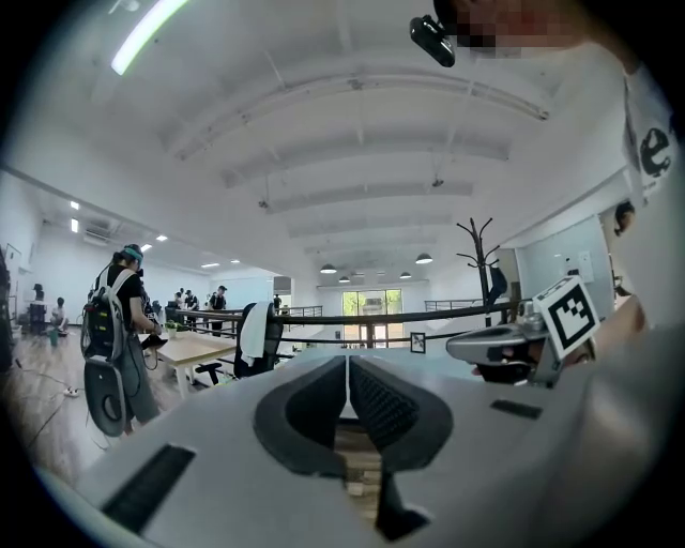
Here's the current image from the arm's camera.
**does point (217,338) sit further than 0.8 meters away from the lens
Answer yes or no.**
Yes.

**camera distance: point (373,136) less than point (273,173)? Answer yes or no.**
Yes.

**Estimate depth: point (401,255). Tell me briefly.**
From where the picture was taken, point (401,255) is about 6.8 meters away.

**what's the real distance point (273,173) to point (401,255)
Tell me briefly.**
Point (401,255) lies at a distance from point (273,173) of about 5.8 meters.

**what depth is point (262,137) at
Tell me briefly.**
Along the camera's viewing axis, point (262,137) is 1.9 meters out.

